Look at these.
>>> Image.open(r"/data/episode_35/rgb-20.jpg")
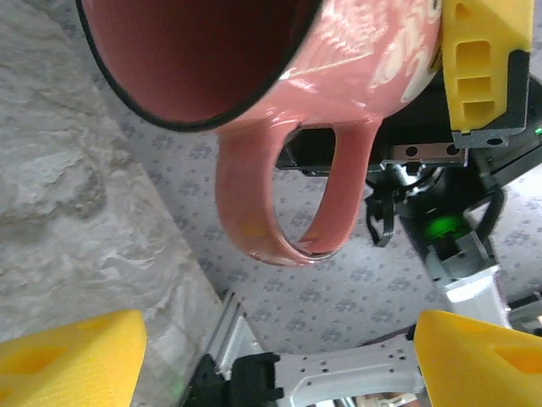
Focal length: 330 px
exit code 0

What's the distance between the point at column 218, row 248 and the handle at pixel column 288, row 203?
Measured in 3D, the distance from the point at column 218, row 248 to the handle at pixel column 288, row 203 is 19.8 centimeters.
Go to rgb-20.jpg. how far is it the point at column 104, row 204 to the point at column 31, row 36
The estimated distance from the point at column 31, row 36 to the point at column 104, row 204 is 29.7 centimeters.
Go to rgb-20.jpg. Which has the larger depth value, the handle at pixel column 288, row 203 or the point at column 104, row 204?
Looking at the handle at pixel column 288, row 203 and the point at column 104, row 204, the one further back is the handle at pixel column 288, row 203.
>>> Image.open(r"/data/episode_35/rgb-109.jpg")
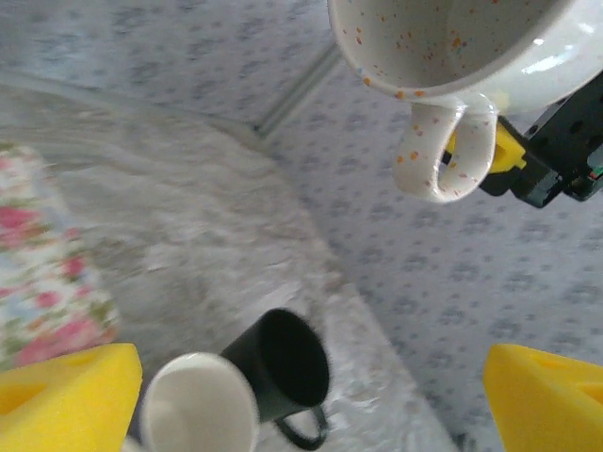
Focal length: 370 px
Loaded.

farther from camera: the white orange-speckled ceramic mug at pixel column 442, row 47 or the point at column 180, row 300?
Of the two, the white orange-speckled ceramic mug at pixel column 442, row 47 and the point at column 180, row 300, the farther is the point at column 180, row 300.
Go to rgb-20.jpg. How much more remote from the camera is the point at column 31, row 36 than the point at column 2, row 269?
The point at column 31, row 36 is more remote from the camera than the point at column 2, row 269 by 19.3 centimeters.
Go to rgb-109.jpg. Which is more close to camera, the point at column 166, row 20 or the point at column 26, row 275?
From the camera's viewpoint, the closer of the point at column 166, row 20 and the point at column 26, row 275 is the point at column 26, row 275.
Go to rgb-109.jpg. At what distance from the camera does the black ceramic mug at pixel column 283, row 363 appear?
Seen from the camera, the black ceramic mug at pixel column 283, row 363 lies at a depth of 35.9 centimeters.
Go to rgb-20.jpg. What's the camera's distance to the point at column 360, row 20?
From the lens, the point at column 360, row 20 is about 6.7 centimeters away.
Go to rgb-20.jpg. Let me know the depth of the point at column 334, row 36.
The point at column 334, row 36 appears at a camera distance of 6.4 centimeters.
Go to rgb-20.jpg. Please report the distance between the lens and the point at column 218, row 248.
The point at column 218, row 248 has a depth from the camera of 77.3 centimeters.
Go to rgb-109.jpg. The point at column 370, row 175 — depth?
From the lens, the point at column 370, row 175 is about 72.3 centimeters away.
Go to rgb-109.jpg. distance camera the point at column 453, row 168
The point at column 453, row 168 lies at roughly 15.7 centimeters from the camera.
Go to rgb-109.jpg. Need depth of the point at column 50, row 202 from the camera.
The distance between the lens and the point at column 50, row 202 is 33.9 centimeters.
